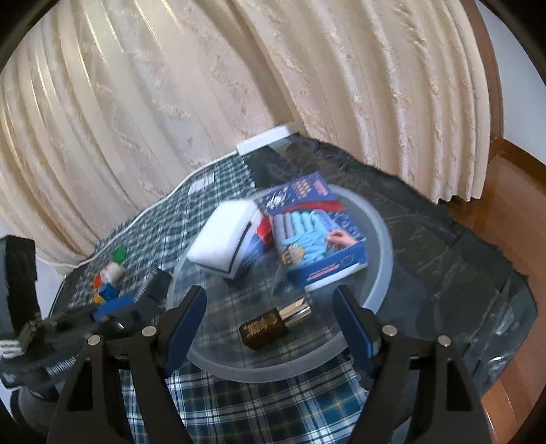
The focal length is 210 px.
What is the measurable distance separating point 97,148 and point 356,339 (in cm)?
72.3

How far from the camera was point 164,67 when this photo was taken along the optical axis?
1.203 feet

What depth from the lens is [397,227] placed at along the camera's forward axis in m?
0.187

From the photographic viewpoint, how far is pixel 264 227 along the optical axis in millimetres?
238

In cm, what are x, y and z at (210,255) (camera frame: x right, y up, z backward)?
(-5.9, -2.2, -20.4)

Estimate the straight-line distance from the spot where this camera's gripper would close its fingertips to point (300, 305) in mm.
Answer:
43

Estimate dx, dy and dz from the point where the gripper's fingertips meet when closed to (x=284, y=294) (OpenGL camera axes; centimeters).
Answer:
(1.4, -2.1, -6.2)

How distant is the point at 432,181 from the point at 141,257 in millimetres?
1118

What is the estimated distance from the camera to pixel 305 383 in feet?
0.394

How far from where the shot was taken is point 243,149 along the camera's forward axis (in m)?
0.561

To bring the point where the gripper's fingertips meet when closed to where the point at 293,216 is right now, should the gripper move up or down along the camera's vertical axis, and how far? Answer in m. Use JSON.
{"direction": "up", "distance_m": 0.051}

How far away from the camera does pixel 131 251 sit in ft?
1.381

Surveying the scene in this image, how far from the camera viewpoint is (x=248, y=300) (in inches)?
8.02

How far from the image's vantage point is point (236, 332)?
18.0 centimetres

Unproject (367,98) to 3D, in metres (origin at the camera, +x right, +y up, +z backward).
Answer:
(0.312, 0.432, -0.514)

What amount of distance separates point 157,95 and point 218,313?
1.791 feet

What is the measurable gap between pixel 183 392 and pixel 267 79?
25.85 inches

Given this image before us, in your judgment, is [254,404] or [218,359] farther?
[218,359]

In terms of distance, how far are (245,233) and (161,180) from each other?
0.502m

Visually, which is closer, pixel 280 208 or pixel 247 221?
pixel 280 208

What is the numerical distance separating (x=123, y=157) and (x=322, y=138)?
2.026 ft

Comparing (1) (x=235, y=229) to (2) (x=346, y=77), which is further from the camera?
(2) (x=346, y=77)

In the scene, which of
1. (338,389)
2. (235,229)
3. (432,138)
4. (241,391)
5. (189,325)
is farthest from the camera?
(432,138)

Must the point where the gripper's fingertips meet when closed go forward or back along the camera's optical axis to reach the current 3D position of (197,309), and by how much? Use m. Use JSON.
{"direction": "back", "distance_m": 0.033}

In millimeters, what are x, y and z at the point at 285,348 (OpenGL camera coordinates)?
(13, -93, -152)

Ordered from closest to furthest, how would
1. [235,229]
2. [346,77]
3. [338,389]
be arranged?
1. [338,389]
2. [235,229]
3. [346,77]

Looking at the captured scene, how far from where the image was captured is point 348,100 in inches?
17.76
